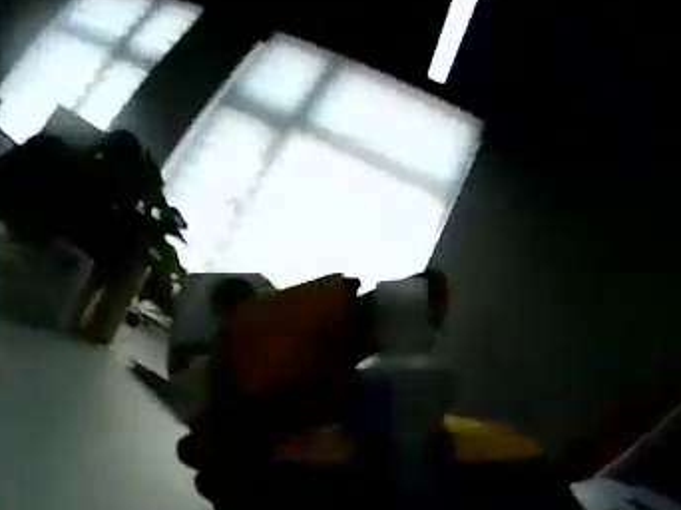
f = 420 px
Q1. Which is the more distant of the spot at (393, 134) and the spot at (458, 363)?
A1. The spot at (393, 134)

Q2. Please tell me the depth of the spot at (206, 92) as seen from the camera.
A2. 2.9m

Q3. Is the camera more than 1m away from the spot at (152, 98)? Yes or no?
A3. Yes

Q4. Distance of the spot at (395, 140) from the lens?
A4. 2.8m

